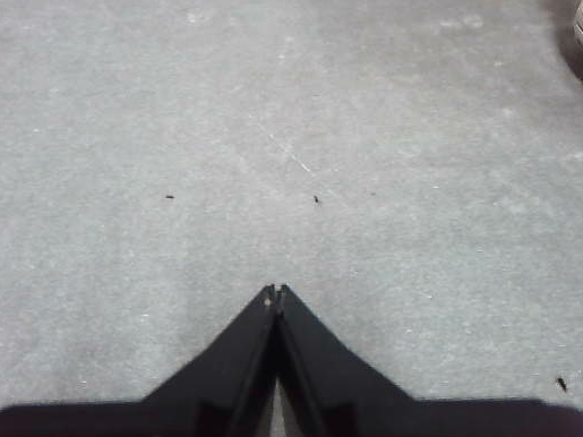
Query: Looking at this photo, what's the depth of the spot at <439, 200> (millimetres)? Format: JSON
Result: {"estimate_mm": 253}
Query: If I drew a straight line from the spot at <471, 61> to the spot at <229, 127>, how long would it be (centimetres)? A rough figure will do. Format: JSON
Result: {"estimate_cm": 17}
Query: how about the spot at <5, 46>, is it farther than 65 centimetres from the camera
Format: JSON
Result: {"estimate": false}
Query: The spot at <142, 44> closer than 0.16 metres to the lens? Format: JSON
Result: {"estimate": false}
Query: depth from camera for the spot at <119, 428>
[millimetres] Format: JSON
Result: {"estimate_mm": 54}
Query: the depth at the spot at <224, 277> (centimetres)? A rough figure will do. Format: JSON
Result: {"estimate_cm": 22}
